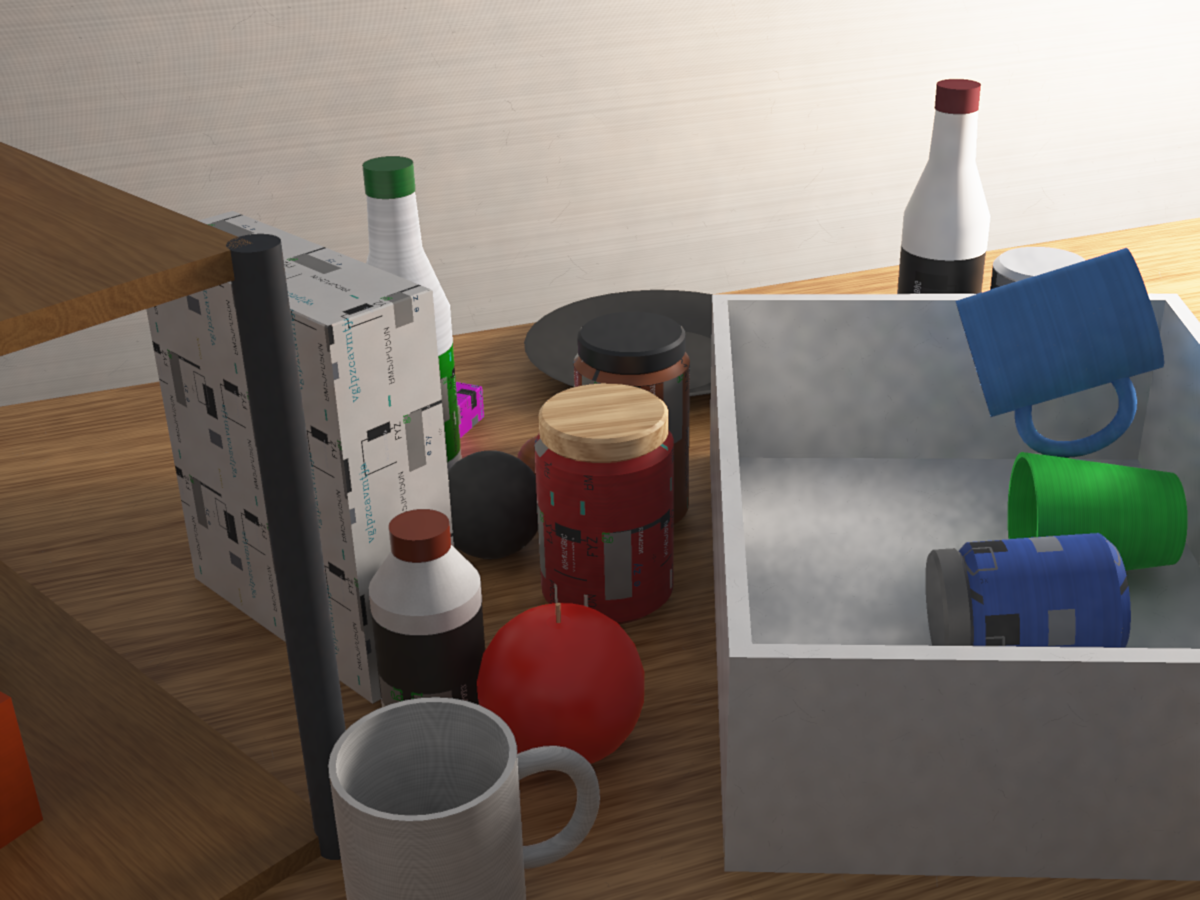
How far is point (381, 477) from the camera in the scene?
72.8cm

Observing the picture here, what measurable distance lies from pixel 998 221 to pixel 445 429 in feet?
2.671

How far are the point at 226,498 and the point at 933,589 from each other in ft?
1.290

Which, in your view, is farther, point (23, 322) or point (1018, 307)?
point (1018, 307)

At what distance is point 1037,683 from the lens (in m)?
0.606

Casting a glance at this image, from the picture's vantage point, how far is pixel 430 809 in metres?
0.661

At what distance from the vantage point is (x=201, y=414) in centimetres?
80.2

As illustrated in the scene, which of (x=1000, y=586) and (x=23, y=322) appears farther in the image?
(x=1000, y=586)

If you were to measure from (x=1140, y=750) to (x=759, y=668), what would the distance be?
168 millimetres

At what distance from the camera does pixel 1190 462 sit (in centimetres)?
88.8

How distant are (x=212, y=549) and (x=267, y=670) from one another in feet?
0.301

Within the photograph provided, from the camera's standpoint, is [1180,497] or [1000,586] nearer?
[1000,586]

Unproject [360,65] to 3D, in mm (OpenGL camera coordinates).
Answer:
(-201, 323, -1221)

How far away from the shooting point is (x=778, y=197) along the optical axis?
1411 millimetres

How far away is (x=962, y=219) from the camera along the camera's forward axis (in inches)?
39.63

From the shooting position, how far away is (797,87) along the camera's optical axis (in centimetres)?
136.6

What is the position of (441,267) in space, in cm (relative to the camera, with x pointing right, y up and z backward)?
(-14.4, 16.6, -132.6)
